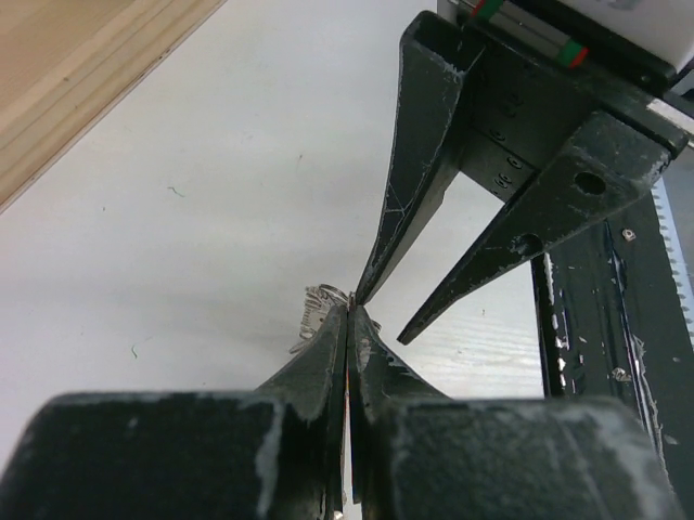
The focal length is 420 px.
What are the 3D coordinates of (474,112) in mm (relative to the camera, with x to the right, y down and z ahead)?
(40, -49, 141)

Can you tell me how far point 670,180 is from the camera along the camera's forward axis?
15.92 inches

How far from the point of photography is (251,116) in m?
0.395

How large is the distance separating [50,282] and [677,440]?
0.482m

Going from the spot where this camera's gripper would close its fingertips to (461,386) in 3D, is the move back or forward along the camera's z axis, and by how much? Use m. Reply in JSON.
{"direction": "forward", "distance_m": 0.165}

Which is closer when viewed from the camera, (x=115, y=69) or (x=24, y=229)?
(x=24, y=229)

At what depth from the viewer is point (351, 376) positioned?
8.8 centimetres

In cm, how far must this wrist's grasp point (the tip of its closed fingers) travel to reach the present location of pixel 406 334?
4.3

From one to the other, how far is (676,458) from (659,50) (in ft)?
1.071

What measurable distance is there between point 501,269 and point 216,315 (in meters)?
0.237

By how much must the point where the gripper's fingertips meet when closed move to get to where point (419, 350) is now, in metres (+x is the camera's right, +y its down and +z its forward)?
(0.052, 0.050, 0.173)

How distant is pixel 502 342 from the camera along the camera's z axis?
330 millimetres

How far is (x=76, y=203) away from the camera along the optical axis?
1.134ft

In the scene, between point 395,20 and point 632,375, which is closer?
point 632,375

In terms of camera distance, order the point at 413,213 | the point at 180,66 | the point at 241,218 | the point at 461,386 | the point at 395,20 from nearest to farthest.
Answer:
the point at 413,213 → the point at 461,386 → the point at 241,218 → the point at 180,66 → the point at 395,20

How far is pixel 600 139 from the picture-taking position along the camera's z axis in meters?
0.098

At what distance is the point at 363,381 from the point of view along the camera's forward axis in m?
0.082

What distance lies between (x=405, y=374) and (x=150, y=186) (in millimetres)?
337

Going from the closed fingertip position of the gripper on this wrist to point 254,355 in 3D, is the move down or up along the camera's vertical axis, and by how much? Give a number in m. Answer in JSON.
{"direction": "down", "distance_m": 0.052}

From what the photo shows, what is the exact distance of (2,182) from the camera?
1.065 feet

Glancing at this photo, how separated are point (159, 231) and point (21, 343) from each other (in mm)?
124

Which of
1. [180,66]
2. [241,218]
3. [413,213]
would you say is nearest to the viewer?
[413,213]

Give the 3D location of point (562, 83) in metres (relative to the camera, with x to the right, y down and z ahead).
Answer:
(0.051, -0.043, 0.102)

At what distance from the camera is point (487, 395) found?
313 millimetres

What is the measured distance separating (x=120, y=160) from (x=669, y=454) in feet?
1.612

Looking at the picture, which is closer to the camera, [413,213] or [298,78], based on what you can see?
[413,213]

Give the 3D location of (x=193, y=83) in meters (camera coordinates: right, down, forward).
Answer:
(-0.154, -0.168, 0.404)
